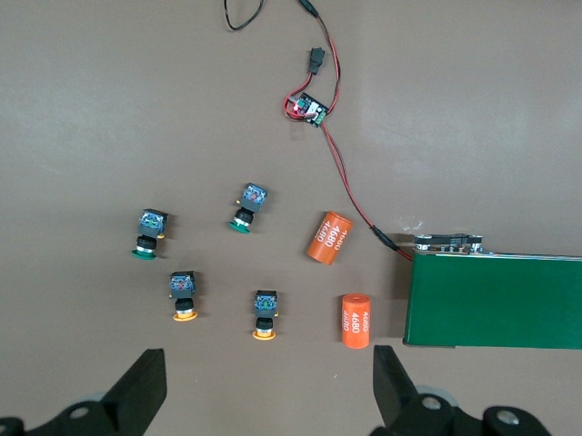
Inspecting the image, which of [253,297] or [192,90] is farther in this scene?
[253,297]

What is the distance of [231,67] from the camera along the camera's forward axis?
552 mm

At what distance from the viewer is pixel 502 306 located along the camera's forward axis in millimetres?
552

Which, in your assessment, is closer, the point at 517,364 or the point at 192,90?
the point at 192,90

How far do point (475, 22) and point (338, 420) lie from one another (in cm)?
72.4

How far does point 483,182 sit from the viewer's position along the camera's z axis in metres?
0.593

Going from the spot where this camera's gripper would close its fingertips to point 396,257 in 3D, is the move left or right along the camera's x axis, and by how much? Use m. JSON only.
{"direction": "right", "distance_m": 0.188}

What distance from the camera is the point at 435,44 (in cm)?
55.6

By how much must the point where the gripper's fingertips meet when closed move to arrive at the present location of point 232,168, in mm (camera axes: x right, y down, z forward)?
(-90, -150, 412)

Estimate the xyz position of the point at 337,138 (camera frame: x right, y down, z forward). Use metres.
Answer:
(0.072, -0.136, 0.574)

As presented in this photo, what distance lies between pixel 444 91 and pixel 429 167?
124mm

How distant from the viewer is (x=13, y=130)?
0.553 metres

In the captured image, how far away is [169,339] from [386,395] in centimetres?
56.8

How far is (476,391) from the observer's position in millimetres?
653

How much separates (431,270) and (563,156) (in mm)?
309

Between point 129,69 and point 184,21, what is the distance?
113 millimetres

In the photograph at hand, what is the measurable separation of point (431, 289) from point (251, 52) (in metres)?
0.466

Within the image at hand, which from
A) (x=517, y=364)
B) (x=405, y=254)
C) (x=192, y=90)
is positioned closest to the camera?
(x=192, y=90)

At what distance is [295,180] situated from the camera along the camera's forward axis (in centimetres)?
58.3

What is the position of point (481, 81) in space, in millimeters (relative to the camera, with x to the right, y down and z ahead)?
(305, -229, 567)

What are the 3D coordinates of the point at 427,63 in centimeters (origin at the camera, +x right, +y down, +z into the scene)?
(21.5, -25.5, 56.0)

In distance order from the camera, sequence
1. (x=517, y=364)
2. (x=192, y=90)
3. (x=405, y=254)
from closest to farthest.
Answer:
(x=192, y=90) → (x=405, y=254) → (x=517, y=364)

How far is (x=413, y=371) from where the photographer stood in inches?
25.31

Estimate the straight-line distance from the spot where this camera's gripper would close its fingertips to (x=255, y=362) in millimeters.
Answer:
507

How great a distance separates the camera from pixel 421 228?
60.2cm

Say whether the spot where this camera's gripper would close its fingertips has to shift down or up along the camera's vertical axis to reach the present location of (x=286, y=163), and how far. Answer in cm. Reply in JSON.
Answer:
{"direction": "up", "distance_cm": 15.7}

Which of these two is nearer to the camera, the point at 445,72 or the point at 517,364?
the point at 445,72
